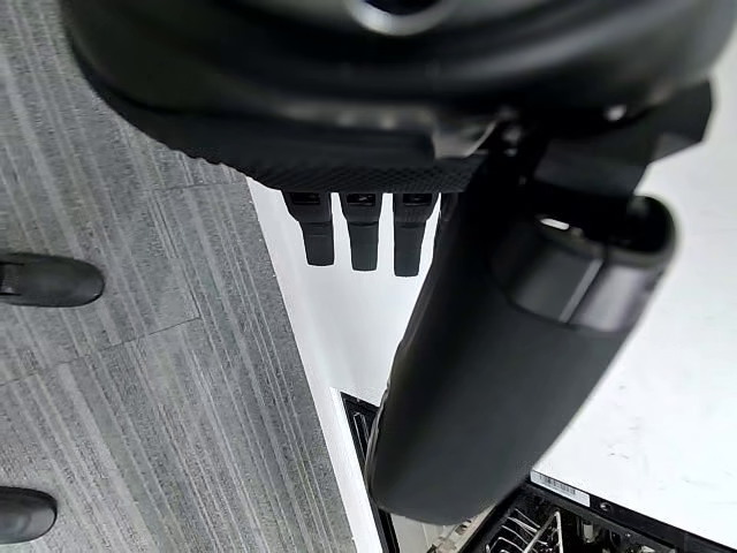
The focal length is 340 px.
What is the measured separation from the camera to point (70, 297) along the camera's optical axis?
0.48 m

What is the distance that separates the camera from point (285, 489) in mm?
706

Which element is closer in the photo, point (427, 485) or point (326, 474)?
point (427, 485)

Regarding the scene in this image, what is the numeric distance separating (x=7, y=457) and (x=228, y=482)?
316 mm

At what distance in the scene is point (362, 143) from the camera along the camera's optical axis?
0.165 ft

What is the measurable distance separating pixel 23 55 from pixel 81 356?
0.41 metres

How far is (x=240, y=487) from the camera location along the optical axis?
0.65 m

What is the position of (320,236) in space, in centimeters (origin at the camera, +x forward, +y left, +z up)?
(16.0, 3.0, 2.6)

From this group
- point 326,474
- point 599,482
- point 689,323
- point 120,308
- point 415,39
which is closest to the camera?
point 415,39

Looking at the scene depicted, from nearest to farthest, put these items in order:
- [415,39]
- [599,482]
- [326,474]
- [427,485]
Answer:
[415,39] → [427,485] → [599,482] → [326,474]

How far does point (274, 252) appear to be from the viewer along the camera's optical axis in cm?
64.6

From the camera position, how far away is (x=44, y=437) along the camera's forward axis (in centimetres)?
47.2

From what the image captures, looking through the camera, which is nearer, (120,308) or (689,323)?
(689,323)

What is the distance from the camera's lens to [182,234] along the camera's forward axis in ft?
1.87

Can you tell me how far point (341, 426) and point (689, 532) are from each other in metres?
0.53

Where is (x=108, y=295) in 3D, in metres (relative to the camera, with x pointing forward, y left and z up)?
(0.516, 0.414, -0.004)

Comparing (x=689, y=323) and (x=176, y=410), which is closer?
(x=689, y=323)

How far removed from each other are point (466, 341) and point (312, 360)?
0.66 meters

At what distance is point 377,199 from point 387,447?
0.10m

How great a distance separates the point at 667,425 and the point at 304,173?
0.31m

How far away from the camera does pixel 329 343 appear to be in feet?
1.98

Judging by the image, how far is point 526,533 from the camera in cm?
39.4

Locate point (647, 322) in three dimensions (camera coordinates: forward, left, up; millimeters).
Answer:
(237, -181, -20)
